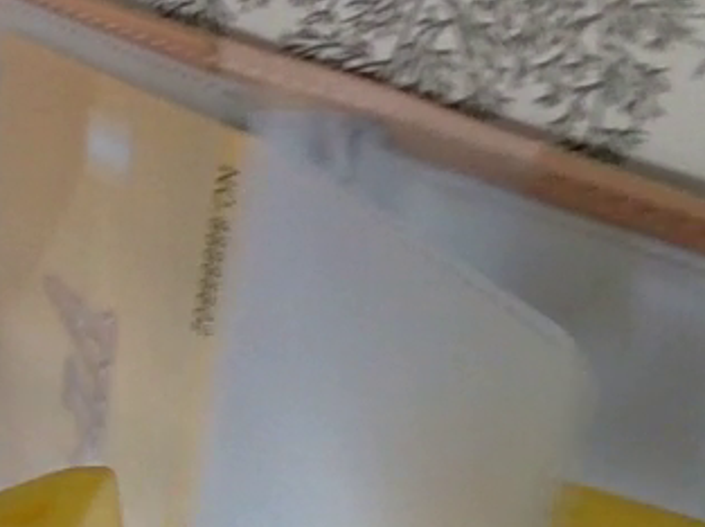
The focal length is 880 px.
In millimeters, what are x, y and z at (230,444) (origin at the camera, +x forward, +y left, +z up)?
(125, 17, -25)

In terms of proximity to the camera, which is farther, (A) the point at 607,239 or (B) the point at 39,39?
(B) the point at 39,39

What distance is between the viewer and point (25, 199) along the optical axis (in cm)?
14.3

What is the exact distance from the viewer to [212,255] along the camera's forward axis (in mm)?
121

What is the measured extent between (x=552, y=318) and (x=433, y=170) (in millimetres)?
21

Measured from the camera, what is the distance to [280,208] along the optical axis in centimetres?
11.2

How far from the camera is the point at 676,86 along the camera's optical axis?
0.089 meters

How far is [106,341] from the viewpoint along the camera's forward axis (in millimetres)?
139

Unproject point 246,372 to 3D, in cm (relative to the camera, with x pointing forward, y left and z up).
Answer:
(12.0, 1.4, -1.5)

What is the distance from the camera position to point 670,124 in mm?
90

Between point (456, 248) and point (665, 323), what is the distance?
24 millimetres

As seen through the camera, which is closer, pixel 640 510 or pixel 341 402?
pixel 640 510

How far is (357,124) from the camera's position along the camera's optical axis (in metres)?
0.108

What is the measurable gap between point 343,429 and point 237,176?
3.5 centimetres

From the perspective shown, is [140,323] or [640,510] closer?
[640,510]

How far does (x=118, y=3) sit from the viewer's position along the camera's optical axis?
12.4cm

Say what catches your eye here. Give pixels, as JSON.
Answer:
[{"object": "frosted clear pocket leaf", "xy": [381, 442]}]
